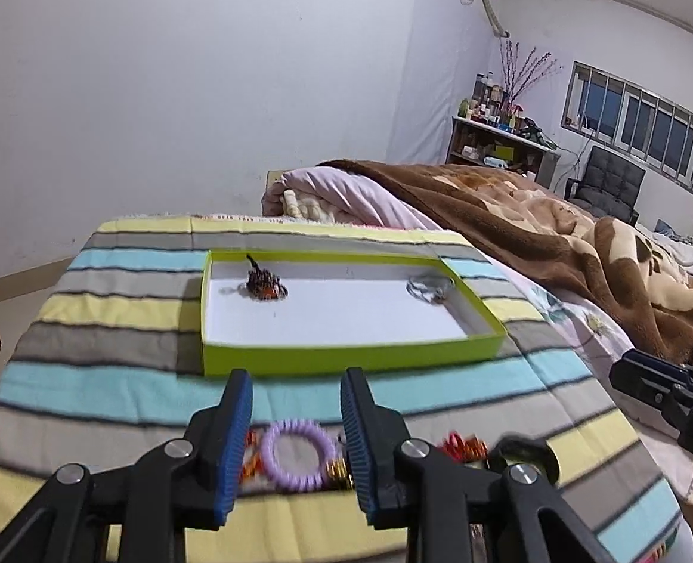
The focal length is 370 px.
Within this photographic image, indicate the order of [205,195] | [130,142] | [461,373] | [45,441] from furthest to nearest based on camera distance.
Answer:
[205,195], [130,142], [461,373], [45,441]

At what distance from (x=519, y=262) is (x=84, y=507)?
32.76 inches

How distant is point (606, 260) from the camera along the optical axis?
71.1 cm

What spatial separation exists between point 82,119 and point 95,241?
0.873 meters

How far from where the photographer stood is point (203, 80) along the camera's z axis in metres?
1.126

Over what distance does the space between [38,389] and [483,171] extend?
151.7cm

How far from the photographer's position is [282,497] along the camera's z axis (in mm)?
191

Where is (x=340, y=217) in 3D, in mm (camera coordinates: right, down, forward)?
(-12, -136, 784)

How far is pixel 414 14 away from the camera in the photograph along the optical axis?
5.374 feet

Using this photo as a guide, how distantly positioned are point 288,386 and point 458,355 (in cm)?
15.8

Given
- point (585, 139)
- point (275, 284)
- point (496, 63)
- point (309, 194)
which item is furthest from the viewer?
point (496, 63)

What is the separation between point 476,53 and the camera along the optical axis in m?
2.201

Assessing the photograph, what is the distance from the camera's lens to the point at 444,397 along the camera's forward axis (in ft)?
0.962

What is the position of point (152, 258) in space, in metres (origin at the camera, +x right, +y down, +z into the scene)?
(-0.223, -0.027, 0.381)

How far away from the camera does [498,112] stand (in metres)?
2.382

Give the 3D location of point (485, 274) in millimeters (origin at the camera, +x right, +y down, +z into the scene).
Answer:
(207, -10, 516)

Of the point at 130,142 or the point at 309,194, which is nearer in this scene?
the point at 309,194

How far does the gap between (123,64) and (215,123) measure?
0.440 metres

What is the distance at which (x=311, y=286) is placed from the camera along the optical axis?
1.305 feet

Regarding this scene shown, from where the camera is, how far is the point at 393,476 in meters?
0.073

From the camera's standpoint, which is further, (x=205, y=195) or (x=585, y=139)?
(x=585, y=139)

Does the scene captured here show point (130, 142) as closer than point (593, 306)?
No

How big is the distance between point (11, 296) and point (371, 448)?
57.20 inches
